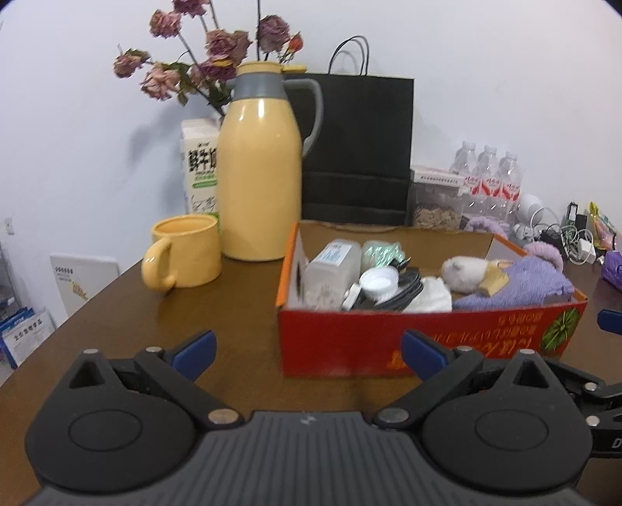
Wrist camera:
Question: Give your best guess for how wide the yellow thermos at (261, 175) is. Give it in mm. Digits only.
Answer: 132

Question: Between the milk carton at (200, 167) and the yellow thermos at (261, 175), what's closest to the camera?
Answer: yellow thermos

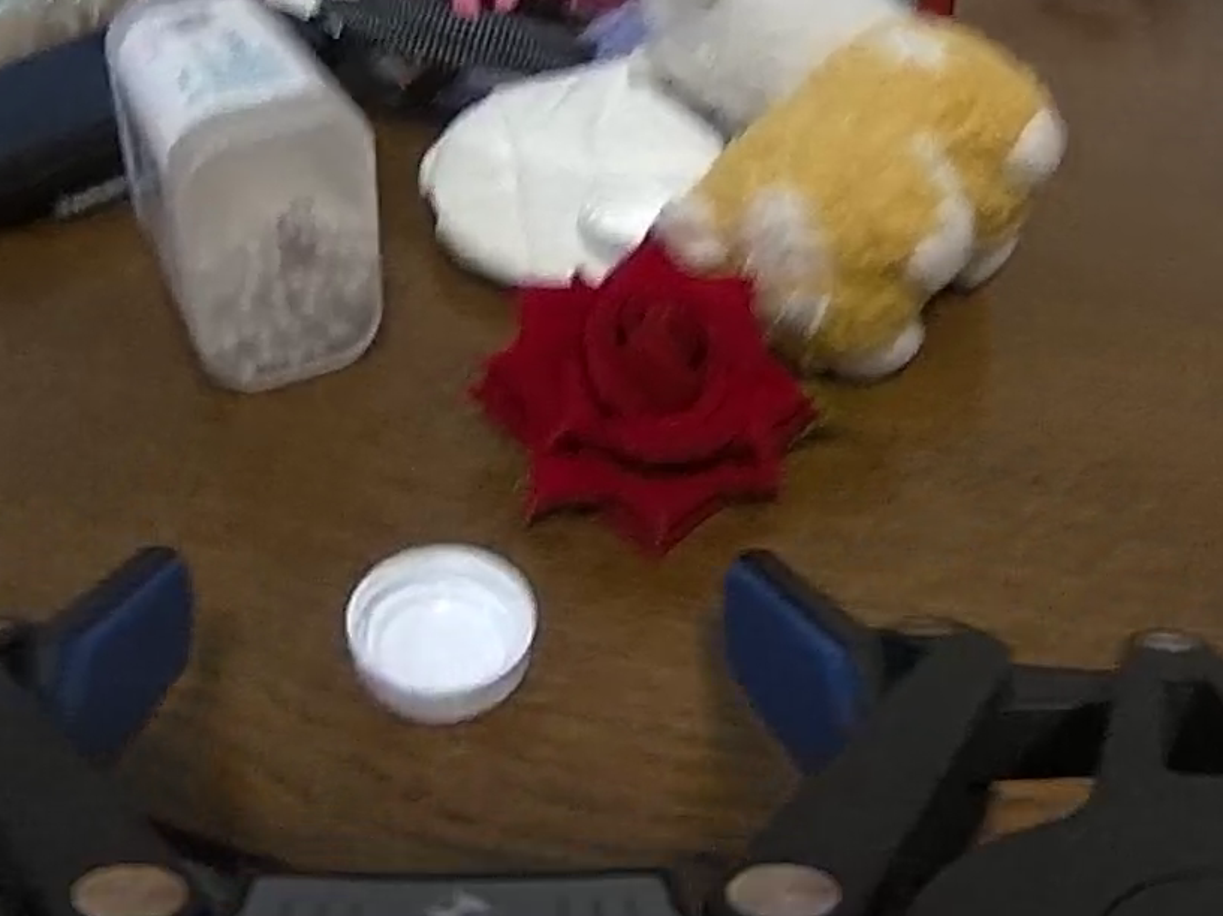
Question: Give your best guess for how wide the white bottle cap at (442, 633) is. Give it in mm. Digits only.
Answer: 31

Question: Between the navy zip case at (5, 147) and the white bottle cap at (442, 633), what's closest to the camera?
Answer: white bottle cap

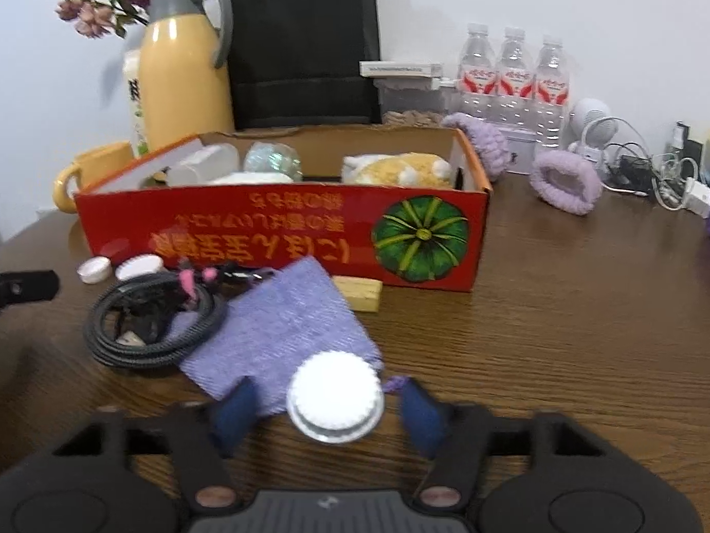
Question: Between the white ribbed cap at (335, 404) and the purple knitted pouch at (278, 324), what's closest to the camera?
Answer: white ribbed cap

